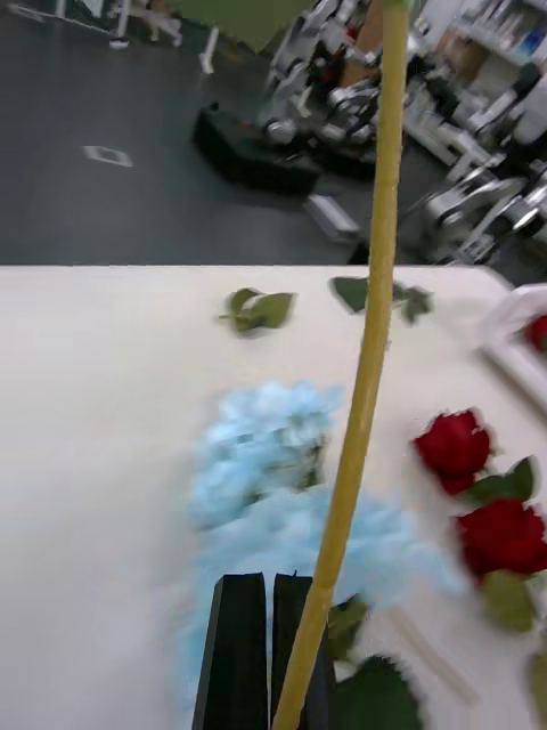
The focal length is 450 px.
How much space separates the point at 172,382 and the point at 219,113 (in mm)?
3007

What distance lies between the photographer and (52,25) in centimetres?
341.3

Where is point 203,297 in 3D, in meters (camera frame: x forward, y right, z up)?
(0.543, -0.082, 0.083)

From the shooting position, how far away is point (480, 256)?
206.4cm

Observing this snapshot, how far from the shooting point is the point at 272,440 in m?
0.341

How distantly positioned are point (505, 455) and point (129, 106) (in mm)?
3259

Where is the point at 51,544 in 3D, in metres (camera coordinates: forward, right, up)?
(0.290, -0.143, -0.118)

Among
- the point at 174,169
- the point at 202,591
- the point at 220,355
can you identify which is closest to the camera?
the point at 202,591

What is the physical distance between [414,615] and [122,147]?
9.008ft

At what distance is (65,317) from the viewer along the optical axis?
0.428 metres

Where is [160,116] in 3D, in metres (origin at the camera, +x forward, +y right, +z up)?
(3.065, -0.766, 1.718)

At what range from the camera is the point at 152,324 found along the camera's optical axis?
472mm

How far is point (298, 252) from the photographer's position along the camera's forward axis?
2.517 m

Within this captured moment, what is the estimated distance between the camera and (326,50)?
2.461 m

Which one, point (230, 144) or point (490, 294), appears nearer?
point (490, 294)

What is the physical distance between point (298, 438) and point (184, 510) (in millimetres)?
104

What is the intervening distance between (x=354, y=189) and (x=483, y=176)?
1.711 metres

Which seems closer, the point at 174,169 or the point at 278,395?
the point at 278,395

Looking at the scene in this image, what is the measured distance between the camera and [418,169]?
510.4cm

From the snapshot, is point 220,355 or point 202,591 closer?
point 202,591

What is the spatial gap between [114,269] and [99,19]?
4.484m

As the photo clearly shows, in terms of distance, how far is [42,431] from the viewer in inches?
13.40

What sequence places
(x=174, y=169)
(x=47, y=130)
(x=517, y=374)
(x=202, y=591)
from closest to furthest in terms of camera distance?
(x=202, y=591) < (x=517, y=374) < (x=47, y=130) < (x=174, y=169)
